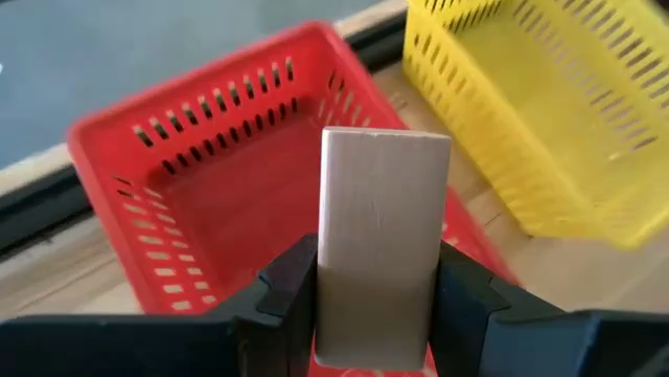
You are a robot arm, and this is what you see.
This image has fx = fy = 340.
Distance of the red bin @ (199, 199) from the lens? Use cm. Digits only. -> 17.3
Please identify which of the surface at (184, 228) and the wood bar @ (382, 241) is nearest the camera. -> wood bar @ (382, 241)
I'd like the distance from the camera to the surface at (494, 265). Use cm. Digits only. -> 12.9
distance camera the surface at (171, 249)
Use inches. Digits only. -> 5.6
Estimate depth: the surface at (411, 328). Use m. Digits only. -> 0.084
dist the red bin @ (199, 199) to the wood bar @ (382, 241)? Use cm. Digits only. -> 12.3
